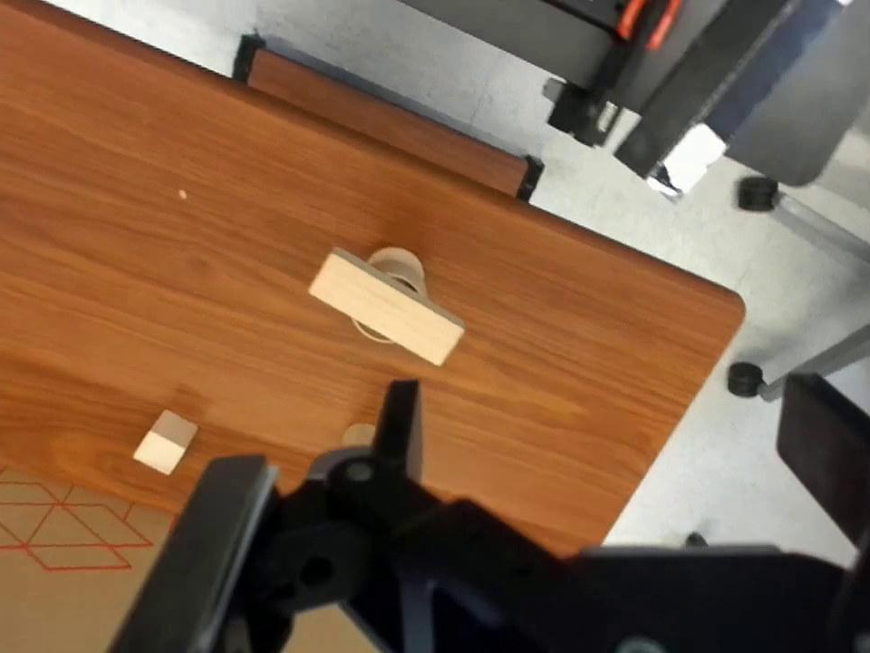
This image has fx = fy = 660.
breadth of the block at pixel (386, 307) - 3.3 cm.
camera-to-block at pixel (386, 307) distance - 38.6 cm.
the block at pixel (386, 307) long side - 9.0 cm.
